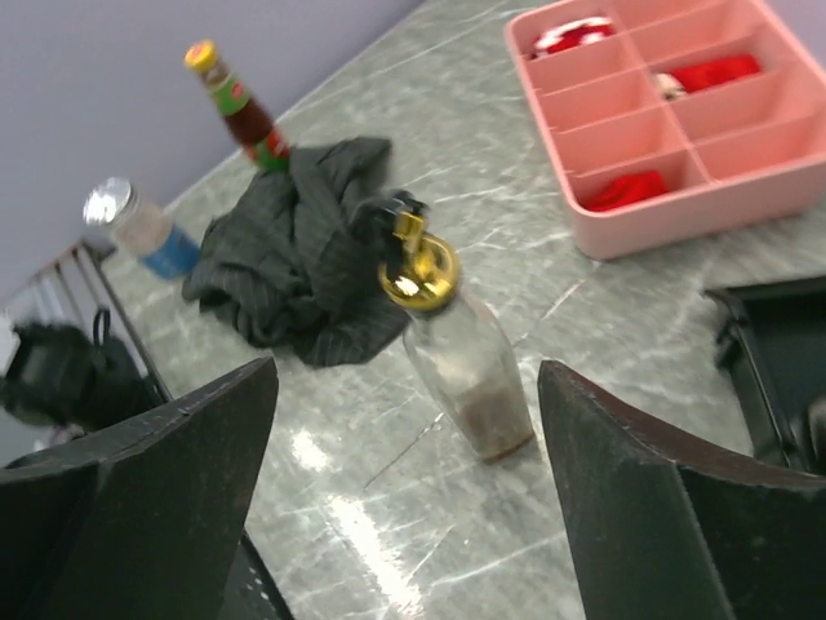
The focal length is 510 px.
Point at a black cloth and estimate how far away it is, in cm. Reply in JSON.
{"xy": [282, 271], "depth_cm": 47.8}
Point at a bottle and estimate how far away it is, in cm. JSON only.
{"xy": [251, 125], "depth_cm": 57.8}
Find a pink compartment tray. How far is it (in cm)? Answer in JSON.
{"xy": [736, 149], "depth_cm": 45.9}
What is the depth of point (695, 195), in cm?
41.0
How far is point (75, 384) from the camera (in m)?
0.456
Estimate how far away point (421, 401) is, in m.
0.476
